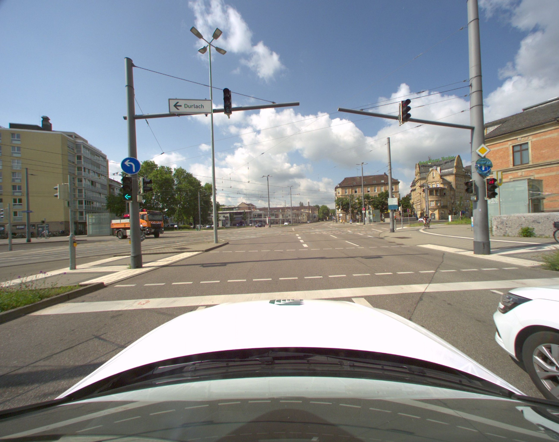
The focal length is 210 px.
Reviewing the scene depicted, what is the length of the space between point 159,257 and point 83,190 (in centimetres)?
6033

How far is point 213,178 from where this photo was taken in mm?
14771

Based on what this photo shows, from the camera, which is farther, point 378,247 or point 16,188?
point 16,188

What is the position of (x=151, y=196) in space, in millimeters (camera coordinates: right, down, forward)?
(-35706, -6216, 56832)

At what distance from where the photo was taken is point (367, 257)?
8.81 metres

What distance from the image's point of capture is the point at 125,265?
792 centimetres

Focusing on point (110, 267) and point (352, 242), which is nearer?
point (110, 267)

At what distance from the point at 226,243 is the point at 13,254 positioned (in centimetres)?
1360

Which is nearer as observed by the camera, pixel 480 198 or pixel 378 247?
pixel 378 247

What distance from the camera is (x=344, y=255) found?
9.52 metres

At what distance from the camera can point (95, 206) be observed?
56.0 m

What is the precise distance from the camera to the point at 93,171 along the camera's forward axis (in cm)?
5601

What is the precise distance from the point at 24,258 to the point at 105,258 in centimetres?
507

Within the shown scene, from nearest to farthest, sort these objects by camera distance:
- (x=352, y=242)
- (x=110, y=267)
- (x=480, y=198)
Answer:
1. (x=110, y=267)
2. (x=352, y=242)
3. (x=480, y=198)

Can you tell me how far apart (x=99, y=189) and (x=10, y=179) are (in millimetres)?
15866

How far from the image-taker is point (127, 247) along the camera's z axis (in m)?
15.4

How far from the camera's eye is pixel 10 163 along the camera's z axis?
4388cm

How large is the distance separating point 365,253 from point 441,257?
115 inches

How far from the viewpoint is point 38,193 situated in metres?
45.2

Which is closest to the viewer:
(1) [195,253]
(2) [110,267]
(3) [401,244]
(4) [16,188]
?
(2) [110,267]

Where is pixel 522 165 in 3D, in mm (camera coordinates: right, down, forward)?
(27654, -6143, 24150)

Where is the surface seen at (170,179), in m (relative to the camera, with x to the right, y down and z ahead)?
(-30.39, -10.81, 56.43)

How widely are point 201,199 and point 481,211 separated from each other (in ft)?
218
